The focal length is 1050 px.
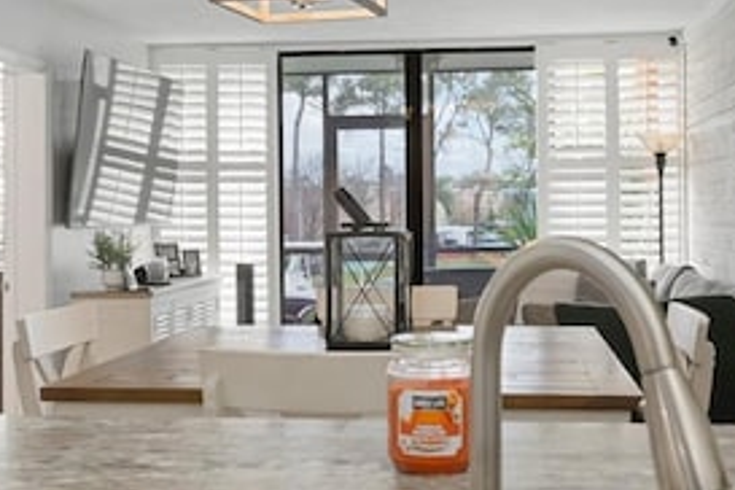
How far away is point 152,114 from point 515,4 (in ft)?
7.71

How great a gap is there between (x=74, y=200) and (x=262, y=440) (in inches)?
192

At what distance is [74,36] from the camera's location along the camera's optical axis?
622 cm

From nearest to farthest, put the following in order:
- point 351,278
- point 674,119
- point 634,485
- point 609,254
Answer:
point 609,254 → point 634,485 → point 351,278 → point 674,119

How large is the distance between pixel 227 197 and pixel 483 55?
2.06 metres

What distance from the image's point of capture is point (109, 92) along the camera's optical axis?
6.05 m

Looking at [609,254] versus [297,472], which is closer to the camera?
[609,254]

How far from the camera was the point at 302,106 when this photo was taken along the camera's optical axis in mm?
7489

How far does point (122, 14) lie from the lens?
20.8 feet

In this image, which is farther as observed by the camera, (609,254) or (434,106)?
(434,106)

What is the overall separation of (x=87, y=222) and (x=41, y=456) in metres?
4.96

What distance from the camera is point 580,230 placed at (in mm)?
7213

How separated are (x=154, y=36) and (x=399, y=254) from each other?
15.9ft

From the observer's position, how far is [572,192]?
7.08m

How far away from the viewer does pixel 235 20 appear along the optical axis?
6425 mm

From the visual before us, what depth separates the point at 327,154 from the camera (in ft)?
24.5

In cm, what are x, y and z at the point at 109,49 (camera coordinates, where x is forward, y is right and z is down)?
(677, -166, -126)

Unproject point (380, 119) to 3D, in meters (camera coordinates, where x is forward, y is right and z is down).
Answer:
(7.42, 0.10, -0.89)

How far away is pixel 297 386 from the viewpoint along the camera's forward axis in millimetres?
2109

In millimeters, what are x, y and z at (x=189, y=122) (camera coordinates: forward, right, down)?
(7489, -1264, -877)

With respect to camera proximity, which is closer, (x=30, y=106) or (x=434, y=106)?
(x=30, y=106)

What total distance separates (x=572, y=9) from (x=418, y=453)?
5.38m

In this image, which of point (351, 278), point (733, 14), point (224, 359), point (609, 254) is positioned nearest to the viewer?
point (609, 254)
